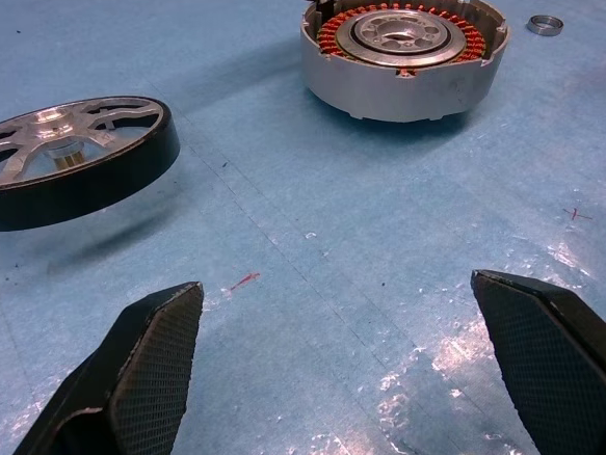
Say the depth of the housing at pixel x=403, y=47. (in centimeters) A rough figure will do. Tell me briefly.
Answer:
Around 19 cm.
Between the surface at x=369, y=454 and the surface at x=142, y=395, which is further from where the shot was taken? Answer in a sentence.
Answer:
I think the surface at x=369, y=454.
is the surface at x=249, y=439 closer than 6 cm to the camera
Return a boolean.
Answer:
false
Depth estimate for the surface at x=352, y=5, please. (in centimeters) A rough figure will do. Answer in a sentence.
Answer:
The camera is 22 cm from the surface at x=352, y=5.
Say how far the surface at x=369, y=454 is from the housing at pixel x=403, y=47. (in centimeters) A rough figure will do. Tell me briefly.
Answer:
Roughly 17 cm.
Based on this photo, what's the distance between the surface at x=134, y=329 and the surface at x=249, y=439 in centimeters? A rough figure will do. Answer in a sentence.
Answer:
That's roughly 6 cm.
